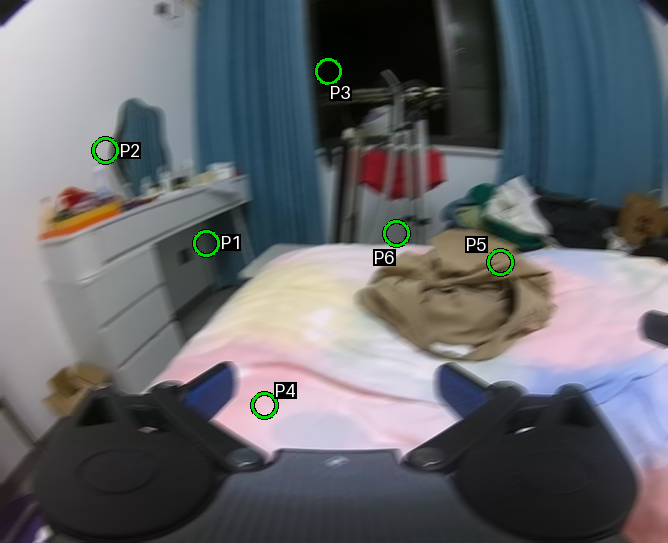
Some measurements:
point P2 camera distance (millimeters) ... 1082
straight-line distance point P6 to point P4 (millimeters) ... 1498
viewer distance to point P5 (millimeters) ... 429
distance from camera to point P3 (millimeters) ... 1680
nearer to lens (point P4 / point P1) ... point P4
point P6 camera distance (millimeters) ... 1686
